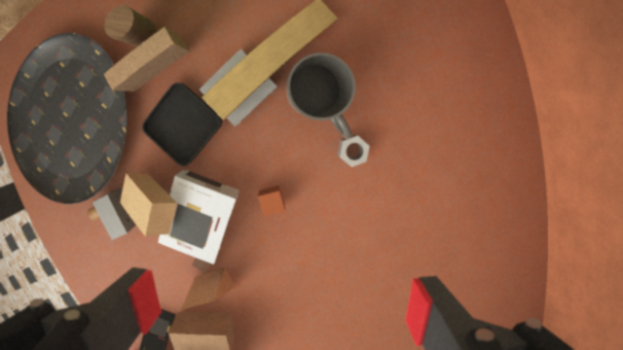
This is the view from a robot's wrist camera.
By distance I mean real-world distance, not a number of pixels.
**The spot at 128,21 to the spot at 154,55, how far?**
58 mm.

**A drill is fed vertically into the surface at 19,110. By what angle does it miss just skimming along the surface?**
67 deg.

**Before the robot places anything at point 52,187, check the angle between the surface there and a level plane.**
25 deg.

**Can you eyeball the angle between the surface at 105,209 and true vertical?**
90 deg.

